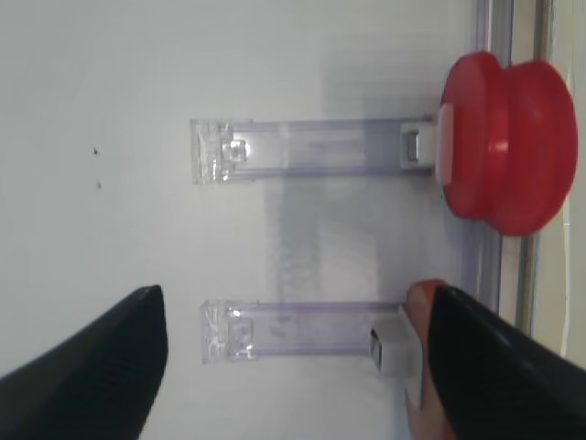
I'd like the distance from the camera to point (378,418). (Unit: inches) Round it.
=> Maybe 12 inches.
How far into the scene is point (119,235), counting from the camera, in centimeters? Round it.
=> Looks like 29 centimeters.
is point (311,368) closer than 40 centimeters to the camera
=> Yes.
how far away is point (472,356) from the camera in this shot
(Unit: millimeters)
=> Looks like 93 millimeters.
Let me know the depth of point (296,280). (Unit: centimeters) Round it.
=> I'd say 29 centimeters.
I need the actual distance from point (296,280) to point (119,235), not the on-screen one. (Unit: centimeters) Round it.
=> Just about 12 centimeters.
